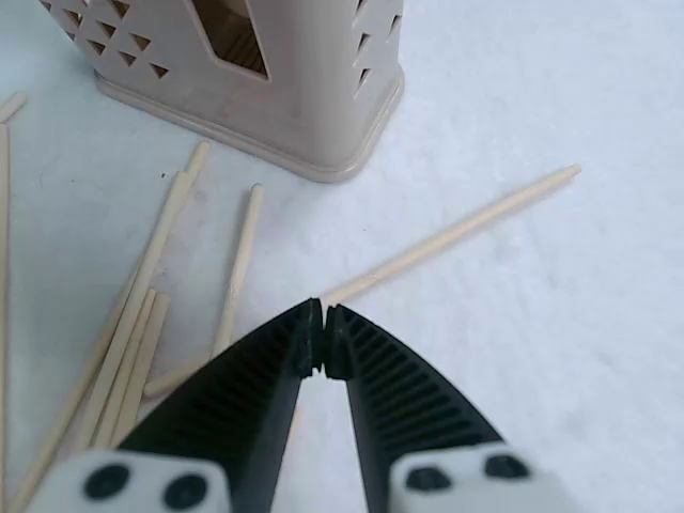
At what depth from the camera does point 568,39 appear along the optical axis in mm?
233

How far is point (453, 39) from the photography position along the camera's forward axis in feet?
0.779

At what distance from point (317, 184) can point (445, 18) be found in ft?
0.360

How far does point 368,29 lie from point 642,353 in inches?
6.00

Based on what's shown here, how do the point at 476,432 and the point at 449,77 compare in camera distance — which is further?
the point at 449,77

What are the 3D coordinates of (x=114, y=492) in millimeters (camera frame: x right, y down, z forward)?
(-32, 35, 69)

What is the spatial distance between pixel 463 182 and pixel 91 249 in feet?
0.536

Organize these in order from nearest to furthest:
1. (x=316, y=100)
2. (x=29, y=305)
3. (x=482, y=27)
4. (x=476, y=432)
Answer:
(x=476, y=432)
(x=316, y=100)
(x=29, y=305)
(x=482, y=27)

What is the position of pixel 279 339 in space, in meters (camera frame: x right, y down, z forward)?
(-0.014, 0.022, 0.118)

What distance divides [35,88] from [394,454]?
256 millimetres

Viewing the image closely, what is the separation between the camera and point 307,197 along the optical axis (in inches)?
8.36

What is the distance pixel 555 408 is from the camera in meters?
0.176

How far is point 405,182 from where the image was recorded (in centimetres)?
21.2

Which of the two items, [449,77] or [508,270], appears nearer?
[508,270]

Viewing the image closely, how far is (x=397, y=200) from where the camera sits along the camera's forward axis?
0.209 meters

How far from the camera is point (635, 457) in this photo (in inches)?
6.63

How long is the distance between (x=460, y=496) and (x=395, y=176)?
15.7 centimetres

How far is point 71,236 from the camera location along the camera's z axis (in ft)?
0.700

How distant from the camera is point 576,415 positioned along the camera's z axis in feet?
0.572

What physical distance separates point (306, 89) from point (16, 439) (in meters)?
0.169

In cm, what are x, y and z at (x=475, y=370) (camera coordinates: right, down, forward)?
(5.2, 4.5, 18.2)

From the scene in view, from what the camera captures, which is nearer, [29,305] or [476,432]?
[476,432]

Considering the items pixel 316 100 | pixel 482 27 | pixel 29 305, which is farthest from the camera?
pixel 482 27
